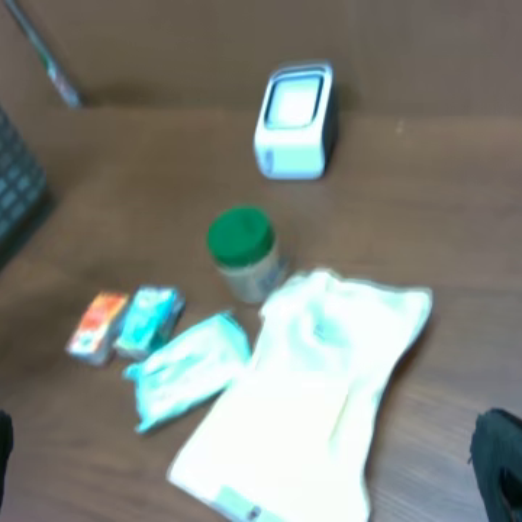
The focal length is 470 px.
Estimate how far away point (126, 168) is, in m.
0.768
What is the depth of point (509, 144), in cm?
53.2
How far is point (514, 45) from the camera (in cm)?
50.4
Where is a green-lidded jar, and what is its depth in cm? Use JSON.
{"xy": [241, 237], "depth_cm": 45.4}
